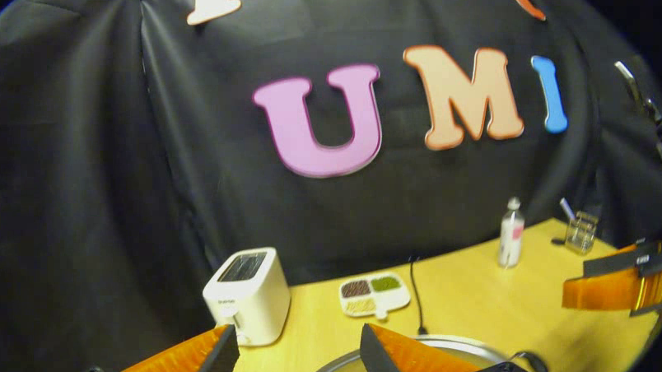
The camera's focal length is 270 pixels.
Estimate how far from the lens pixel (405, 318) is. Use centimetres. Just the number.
45.7
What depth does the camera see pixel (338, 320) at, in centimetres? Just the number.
49.0
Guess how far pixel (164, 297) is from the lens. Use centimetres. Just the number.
45.3
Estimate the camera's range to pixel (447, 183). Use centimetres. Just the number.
65.9
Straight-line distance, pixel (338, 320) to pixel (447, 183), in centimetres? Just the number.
47.2
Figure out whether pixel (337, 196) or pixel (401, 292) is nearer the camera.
pixel (401, 292)
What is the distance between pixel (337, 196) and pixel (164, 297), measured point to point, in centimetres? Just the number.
51.5
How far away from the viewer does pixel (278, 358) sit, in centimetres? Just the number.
39.0
